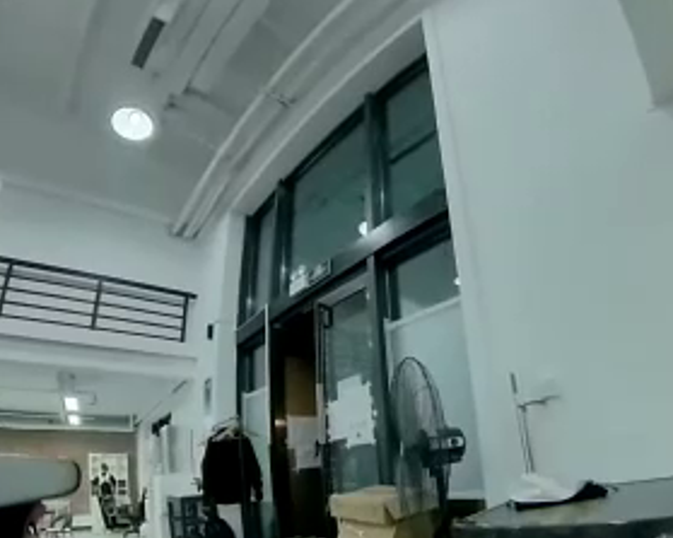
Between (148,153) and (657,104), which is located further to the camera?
(148,153)

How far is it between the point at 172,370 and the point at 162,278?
1405mm

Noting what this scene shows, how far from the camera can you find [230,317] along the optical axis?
16.000 ft

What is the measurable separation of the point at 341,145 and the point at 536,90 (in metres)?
2.62

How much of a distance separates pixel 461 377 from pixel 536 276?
0.82 meters

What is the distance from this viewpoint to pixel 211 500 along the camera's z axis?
125.12 inches

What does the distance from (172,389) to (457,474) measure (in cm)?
600.6

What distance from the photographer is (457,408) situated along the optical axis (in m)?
1.94

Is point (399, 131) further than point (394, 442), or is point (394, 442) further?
point (399, 131)

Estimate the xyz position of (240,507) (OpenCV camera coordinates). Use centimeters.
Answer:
(-124.5, 254.5, 362.4)

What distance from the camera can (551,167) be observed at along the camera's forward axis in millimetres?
1595

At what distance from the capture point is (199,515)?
151.59 inches

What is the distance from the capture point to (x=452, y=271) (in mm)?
2407

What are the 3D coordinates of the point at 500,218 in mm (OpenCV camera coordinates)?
(790, -285, 1744)

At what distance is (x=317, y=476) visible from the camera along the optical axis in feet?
10.33

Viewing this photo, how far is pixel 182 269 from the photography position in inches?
238.27

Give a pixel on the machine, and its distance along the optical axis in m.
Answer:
(628, 519), 0.380 m

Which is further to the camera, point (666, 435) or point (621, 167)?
point (621, 167)
